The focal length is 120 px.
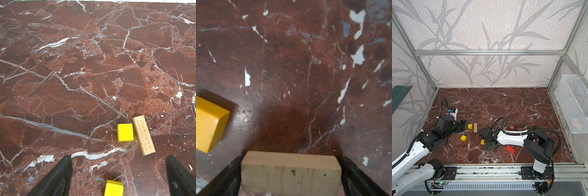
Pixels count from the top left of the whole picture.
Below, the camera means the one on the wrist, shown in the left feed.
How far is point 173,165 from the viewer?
2.96 inches

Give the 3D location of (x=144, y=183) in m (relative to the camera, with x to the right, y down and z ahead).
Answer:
(0.093, 0.159, 0.238)

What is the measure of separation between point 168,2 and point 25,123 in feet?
2.11

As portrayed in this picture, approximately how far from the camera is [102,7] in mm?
434

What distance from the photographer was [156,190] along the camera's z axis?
0.23 meters

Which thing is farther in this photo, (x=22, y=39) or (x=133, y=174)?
(x=22, y=39)

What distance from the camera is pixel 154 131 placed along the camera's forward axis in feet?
0.89

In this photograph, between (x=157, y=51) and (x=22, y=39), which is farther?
(x=22, y=39)

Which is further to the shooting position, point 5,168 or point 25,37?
point 25,37

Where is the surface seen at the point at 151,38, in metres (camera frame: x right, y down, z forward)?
(0.176, -0.180, 0.371)

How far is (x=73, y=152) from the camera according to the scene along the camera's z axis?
0.27m

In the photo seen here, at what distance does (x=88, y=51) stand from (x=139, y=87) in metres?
0.18

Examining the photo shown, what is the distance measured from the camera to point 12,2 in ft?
1.49

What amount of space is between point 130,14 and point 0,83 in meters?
0.43

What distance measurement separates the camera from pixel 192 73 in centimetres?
31.6

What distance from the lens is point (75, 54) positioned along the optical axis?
363 mm

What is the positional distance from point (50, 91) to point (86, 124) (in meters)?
0.12
